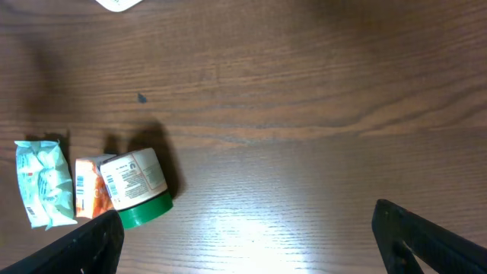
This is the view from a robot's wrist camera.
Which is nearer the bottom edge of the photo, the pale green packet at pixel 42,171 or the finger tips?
The finger tips are closer to the bottom edge than the pale green packet at pixel 42,171.
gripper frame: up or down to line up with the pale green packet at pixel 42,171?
The gripper should go down.
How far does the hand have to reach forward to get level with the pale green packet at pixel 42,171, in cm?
That'd be 22.0 cm.
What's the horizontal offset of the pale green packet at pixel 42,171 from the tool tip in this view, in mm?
My estimate is 282 mm to the left.
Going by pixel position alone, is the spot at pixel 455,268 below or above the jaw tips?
In the image, the spot at pixel 455,268 is below the jaw tips.
